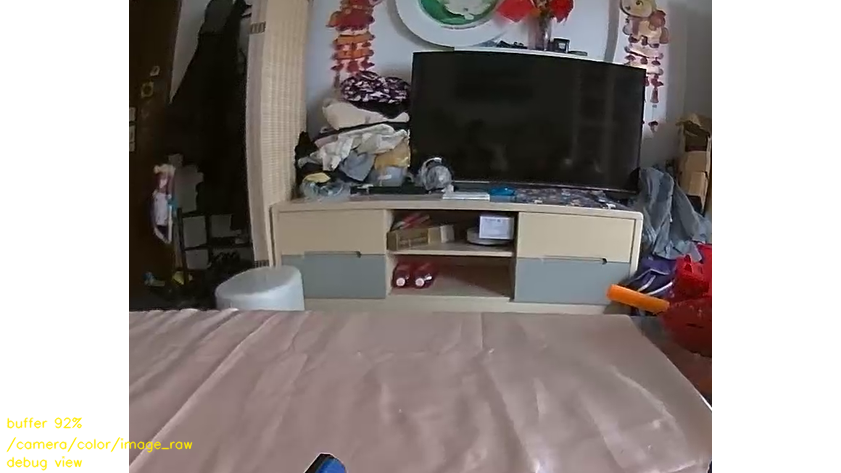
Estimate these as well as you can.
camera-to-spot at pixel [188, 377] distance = 0.52m
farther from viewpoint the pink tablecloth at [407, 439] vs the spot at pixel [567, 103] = the spot at pixel [567, 103]
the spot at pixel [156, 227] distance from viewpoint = 2.20m
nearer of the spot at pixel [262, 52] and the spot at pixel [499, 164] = the spot at pixel [262, 52]
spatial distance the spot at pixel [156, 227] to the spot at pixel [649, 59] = 2.72m
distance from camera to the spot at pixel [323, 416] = 0.43m
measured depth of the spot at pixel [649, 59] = 1.95m
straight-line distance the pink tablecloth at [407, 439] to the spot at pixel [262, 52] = 1.68m
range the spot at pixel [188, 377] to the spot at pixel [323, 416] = 0.23m
